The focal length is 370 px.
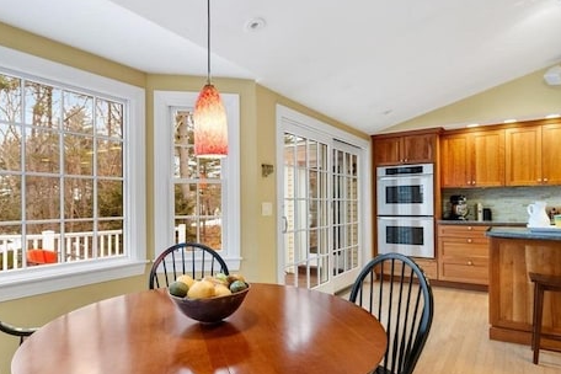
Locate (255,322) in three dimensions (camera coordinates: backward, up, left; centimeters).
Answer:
(-137, -51, 10)

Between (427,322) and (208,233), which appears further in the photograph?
(208,233)

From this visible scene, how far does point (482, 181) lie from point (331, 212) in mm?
2340

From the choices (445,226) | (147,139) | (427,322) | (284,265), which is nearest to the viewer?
(427,322)

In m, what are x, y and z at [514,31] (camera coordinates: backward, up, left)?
(-3.88, 1.47, -2.22)

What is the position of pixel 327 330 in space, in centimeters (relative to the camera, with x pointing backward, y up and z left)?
(-131, -51, -16)

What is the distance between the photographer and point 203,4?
224 centimetres

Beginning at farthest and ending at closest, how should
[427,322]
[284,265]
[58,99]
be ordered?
[284,265] > [58,99] > [427,322]

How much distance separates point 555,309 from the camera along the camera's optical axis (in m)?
3.23

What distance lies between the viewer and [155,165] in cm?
299

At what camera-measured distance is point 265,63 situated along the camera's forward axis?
9.99 feet

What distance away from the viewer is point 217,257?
7.38 ft

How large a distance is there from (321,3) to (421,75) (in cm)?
216

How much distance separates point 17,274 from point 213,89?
5.81 ft

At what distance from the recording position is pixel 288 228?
13.1 feet

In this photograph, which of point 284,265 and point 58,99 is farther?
point 284,265

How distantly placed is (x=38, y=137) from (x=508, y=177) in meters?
5.63

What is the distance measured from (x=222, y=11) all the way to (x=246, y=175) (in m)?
1.33

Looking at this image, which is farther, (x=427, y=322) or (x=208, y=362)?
(x=427, y=322)

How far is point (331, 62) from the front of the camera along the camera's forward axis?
3.39m

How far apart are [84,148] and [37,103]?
42 centimetres

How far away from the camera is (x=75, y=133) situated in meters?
2.63

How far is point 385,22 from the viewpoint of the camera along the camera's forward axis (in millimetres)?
3014
